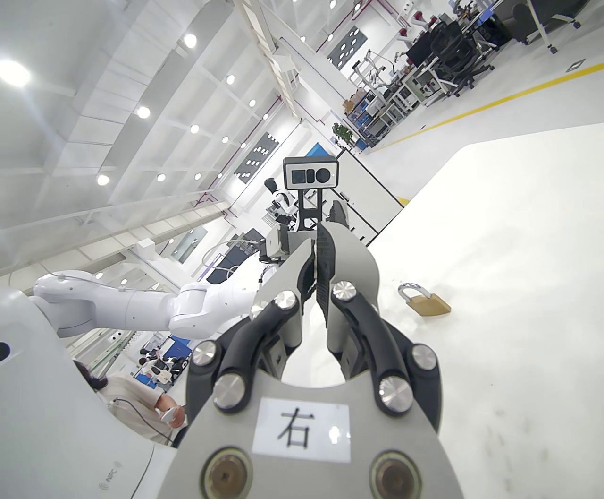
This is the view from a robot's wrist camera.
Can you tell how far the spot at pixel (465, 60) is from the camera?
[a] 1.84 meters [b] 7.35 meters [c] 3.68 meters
c
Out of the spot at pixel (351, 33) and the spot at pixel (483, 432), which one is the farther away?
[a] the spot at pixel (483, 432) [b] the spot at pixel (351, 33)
b
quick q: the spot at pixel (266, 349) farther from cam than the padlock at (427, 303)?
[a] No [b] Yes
a
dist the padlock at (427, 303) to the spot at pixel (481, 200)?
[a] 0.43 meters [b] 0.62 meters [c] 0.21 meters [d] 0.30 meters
c
